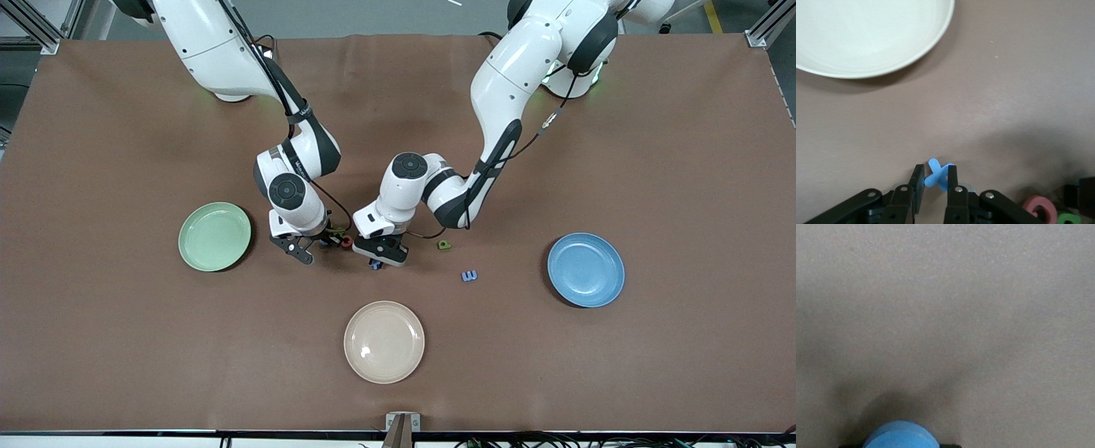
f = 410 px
Range to the point at (946, 318)? No need to be exact.
=> 149 millimetres
Give the 3D distance separating the point at (1040, 447) and the point at (891, 270). No need to be exact.
=> 88 millimetres
Depth estimate for the point at (797, 232), please. No need to be exact.
=> 139 millimetres
depth from camera for the point at (1040, 447)
No need to be exact.
=> 162 millimetres
Where along the depth axis is the point at (1042, 258), counting from the camera? No need to be exact.
=> 146 millimetres
Please tell me the depth of the point at (903, 343) as seen from the camera. No need to be exact.
=> 150 millimetres
What is the direct line distance between the point at (1042, 258) and the point at (797, 232)? No need to be exact.
=> 86 millimetres
From the point at (864, 432), how far is the point at (946, 318)? No need to be exact.
=> 53 millimetres
